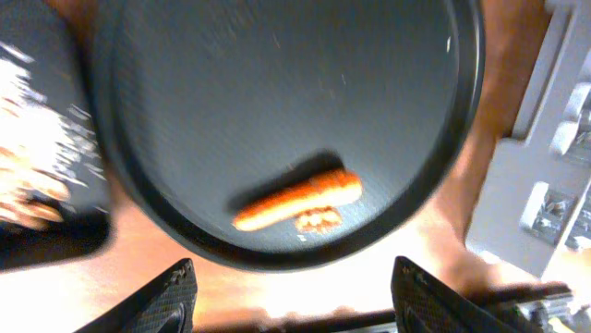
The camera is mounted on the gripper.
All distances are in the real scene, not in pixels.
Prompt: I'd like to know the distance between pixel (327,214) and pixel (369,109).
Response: 116 millimeters

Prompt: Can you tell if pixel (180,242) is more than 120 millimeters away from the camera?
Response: Yes

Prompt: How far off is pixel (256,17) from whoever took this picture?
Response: 241 millimeters

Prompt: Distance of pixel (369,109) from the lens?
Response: 305 millimeters

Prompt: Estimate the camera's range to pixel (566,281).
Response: 587 millimeters

